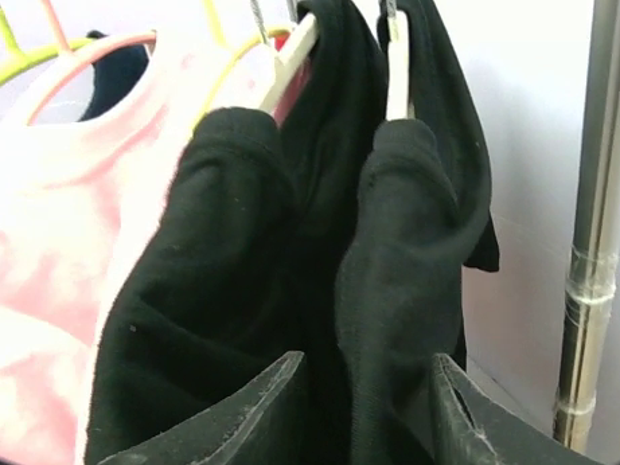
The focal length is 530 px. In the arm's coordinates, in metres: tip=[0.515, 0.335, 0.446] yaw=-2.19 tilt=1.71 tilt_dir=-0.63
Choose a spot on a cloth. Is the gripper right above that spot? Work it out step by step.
Cloth: at (121, 66)
Spot straight below the gripper: (366, 366)
Error right in the image ≈ -0.147 m
Error up in the image ≈ 0.217 m
Image right, in the arm's axes = (cos(yaw), sin(yaw)) = (cos(-2.19), sin(-2.19)) = (-0.580, -0.814)
Image up, in the arm's axes = (-sin(yaw), cos(yaw)) = (0.814, -0.580)
Move = error right × image right + error up × image up = -0.147 × (-0.580, -0.814) + 0.217 × (0.814, -0.580) = (0.262, -0.006) m
Target = tip + move = (0.515, 0.335) + (0.262, -0.006) = (0.777, 0.329) m
Distance to move = √(0.262² + (-0.006)²) = 0.262 m
Lined up (within 0.02 m)? 0.262 ≥ 0.02, so no
